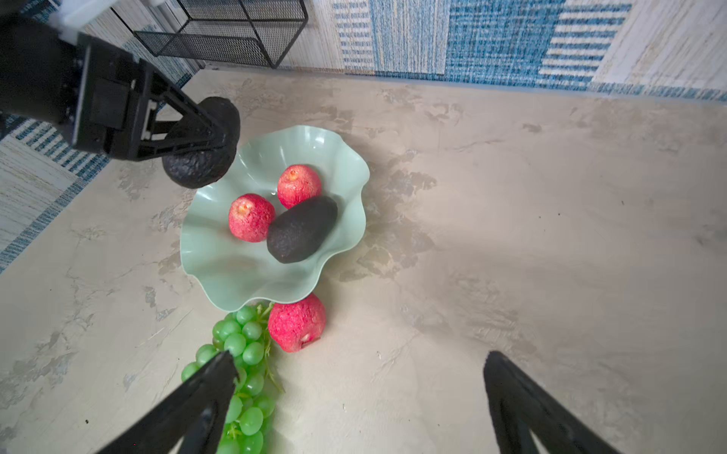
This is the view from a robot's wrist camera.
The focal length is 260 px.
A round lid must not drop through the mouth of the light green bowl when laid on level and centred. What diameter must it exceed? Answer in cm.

21

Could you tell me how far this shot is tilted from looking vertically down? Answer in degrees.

32

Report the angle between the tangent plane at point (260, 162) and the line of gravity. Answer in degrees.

38

